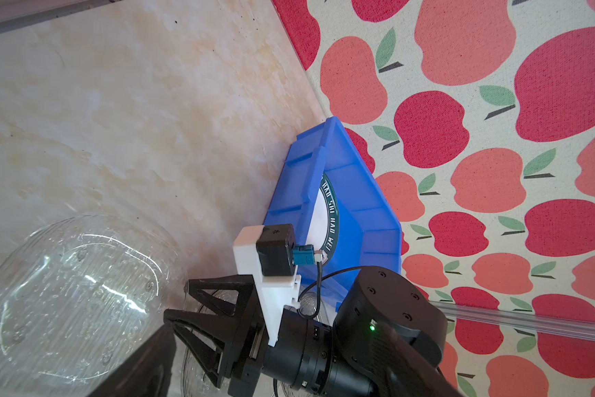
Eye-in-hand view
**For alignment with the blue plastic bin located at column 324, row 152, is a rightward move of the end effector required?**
yes

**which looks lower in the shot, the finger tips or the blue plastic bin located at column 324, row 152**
In the shot, the finger tips appear lower than the blue plastic bin located at column 324, row 152.

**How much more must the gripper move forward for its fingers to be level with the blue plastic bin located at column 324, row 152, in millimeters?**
Something like 274 mm.

